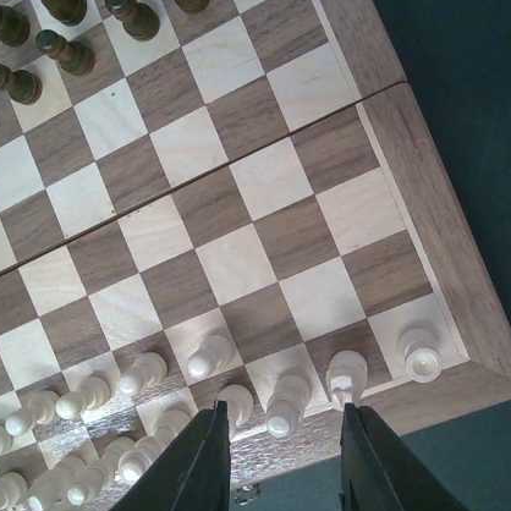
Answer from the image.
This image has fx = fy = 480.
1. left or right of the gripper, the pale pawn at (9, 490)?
Left, no doubt.
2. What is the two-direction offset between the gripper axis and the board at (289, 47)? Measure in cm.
You'd move 0.2 cm to the right and 6.7 cm up.
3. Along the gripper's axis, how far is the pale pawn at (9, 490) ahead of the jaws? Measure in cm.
The pale pawn at (9, 490): 9.5 cm.
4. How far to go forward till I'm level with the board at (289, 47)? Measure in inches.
6.3 in in the pointing direction.
